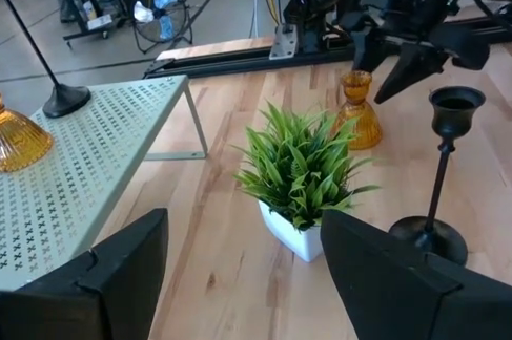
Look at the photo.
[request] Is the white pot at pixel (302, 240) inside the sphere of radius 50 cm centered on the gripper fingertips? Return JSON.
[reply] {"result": true}
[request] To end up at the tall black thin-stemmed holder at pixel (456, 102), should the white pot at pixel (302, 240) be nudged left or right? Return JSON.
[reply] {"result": "right"}
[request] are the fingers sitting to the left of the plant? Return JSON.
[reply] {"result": true}
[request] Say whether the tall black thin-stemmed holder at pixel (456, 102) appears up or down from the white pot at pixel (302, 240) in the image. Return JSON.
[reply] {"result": "up"}
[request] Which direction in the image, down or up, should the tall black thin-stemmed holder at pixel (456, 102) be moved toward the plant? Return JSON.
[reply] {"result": "down"}
